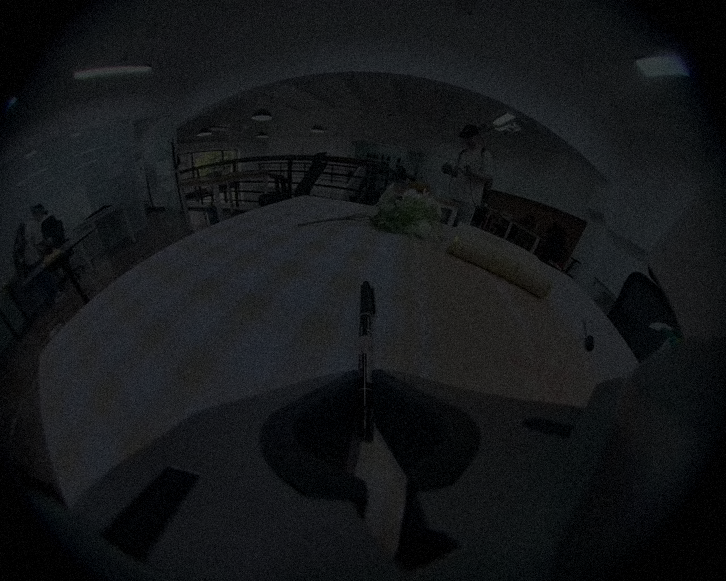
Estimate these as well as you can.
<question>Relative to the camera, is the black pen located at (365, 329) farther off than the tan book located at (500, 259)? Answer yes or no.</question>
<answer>No.</answer>
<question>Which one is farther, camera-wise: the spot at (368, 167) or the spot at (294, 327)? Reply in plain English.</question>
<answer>Probably the spot at (368, 167).</answer>
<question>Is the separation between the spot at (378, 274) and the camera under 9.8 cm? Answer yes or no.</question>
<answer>No.</answer>
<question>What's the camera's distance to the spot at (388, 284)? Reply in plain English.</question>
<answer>It's 21.6 cm away.</answer>
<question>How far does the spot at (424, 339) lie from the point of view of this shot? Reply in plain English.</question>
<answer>The spot at (424, 339) sits about 15.3 cm away.</answer>
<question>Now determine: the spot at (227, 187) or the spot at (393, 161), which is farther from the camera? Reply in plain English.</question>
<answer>I think the spot at (393, 161).</answer>
